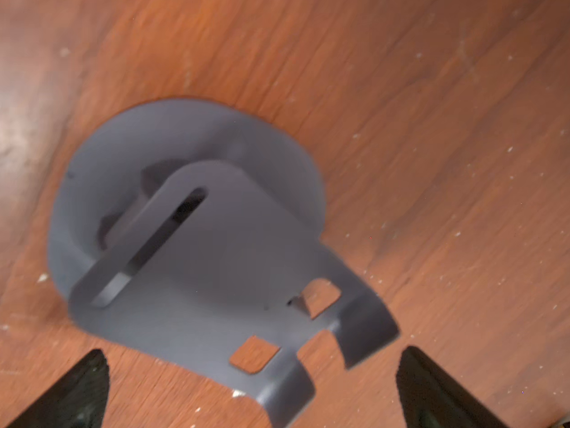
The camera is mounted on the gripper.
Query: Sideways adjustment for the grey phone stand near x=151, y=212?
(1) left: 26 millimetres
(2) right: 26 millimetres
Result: 1
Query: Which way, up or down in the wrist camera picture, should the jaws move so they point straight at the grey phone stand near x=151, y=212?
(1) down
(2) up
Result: 2
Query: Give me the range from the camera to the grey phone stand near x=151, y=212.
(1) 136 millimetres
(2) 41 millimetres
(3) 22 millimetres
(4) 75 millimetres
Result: 4
